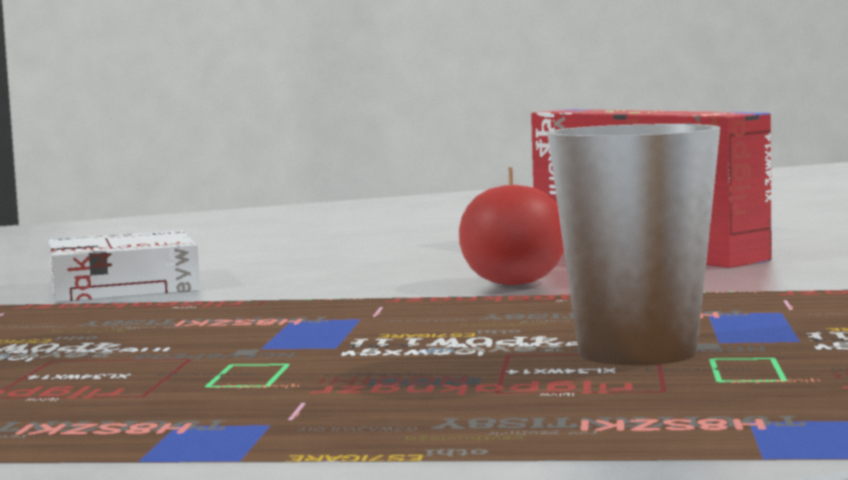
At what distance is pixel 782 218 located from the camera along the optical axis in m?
1.086

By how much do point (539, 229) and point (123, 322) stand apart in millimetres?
227

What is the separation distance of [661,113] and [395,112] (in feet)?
7.447

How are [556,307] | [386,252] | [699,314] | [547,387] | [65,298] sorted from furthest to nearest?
[386,252], [65,298], [556,307], [699,314], [547,387]

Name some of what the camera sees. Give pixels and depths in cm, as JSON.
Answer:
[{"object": "cup", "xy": [635, 236], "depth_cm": 60.7}]

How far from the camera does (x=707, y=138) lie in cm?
61.0

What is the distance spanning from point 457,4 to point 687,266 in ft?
8.577

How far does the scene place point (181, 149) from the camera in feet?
9.967

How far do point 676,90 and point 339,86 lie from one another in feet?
2.569

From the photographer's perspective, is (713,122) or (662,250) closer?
(662,250)

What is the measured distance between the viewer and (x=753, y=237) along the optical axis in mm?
876

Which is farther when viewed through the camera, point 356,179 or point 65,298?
point 356,179

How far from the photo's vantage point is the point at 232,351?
682mm

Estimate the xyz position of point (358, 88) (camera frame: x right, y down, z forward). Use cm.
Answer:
(-13.8, -31.9, 313.5)

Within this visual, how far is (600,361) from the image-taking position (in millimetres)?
627

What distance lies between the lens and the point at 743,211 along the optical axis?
0.869 meters

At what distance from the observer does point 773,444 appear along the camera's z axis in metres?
0.495

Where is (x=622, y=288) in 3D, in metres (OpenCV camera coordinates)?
(0.082, 0.020, 0.614)
